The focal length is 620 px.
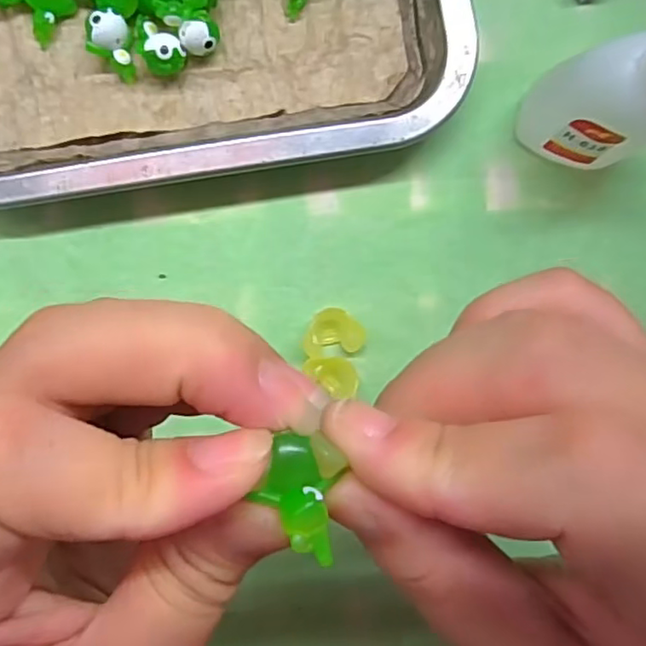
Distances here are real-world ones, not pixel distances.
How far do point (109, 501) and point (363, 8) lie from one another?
8.60 inches

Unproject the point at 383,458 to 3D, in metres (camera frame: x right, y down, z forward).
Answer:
(0.009, 0.022, 0.104)

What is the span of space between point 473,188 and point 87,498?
20.4 cm

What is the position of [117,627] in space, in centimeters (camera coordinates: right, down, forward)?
(-3.9, 5.6, 11.3)

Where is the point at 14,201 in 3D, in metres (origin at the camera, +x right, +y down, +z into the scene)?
(-0.108, -0.043, 0.205)

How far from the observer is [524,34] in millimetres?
253

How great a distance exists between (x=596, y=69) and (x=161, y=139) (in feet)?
0.497

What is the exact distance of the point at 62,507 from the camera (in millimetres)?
85

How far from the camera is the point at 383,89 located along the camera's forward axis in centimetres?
24.1

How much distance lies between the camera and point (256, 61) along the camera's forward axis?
235 millimetres

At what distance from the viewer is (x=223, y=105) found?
0.235m

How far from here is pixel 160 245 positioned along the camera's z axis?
0.233 m

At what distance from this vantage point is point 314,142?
8.67 inches

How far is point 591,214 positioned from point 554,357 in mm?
178

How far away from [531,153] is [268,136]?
0.108m

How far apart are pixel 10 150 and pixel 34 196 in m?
0.031

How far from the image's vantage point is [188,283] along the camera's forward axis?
234 mm

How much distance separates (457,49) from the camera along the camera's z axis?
22.8cm
